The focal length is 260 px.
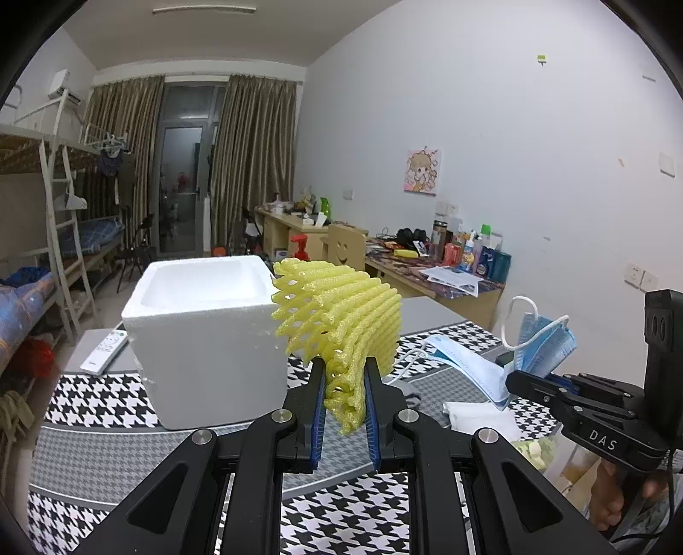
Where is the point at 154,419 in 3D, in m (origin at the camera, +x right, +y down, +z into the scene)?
(-0.245, 0.159, 0.247)

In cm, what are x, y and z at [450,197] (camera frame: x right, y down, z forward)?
(63.8, -59.3, 139.0)

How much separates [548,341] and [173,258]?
13.714 ft

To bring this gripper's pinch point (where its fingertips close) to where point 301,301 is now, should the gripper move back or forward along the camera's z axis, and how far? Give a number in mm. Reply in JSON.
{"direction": "back", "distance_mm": 38}

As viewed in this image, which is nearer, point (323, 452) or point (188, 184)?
point (323, 452)

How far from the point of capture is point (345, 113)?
7.305 feet

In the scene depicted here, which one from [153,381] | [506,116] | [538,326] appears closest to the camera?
[538,326]

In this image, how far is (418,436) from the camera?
0.067 metres

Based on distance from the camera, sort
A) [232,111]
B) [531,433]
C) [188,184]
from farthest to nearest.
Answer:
[188,184], [232,111], [531,433]

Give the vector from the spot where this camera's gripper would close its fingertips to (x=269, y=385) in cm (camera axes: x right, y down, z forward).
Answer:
(-8.6, 6.8, 15.4)

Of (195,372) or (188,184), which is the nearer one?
(195,372)

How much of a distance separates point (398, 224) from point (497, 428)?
1.693 meters

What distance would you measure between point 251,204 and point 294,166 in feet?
2.786

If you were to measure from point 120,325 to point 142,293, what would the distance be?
0.943ft

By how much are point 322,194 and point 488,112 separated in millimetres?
2076

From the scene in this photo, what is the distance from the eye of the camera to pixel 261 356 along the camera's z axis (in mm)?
264

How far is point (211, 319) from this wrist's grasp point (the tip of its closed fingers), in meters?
0.153

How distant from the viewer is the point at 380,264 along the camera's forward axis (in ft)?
3.701

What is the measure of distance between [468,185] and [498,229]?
0.316m

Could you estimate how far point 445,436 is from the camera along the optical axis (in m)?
0.065

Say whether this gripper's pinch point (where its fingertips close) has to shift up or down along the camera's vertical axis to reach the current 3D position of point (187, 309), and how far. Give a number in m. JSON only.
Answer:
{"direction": "up", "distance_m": 0.024}

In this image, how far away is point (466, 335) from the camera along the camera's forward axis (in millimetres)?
582

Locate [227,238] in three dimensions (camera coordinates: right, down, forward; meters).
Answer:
(-1.653, -0.843, 3.417)

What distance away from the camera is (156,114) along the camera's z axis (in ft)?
7.299

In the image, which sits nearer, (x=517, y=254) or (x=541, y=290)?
(x=541, y=290)

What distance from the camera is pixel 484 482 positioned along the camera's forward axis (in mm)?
47

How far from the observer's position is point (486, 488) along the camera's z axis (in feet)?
0.145
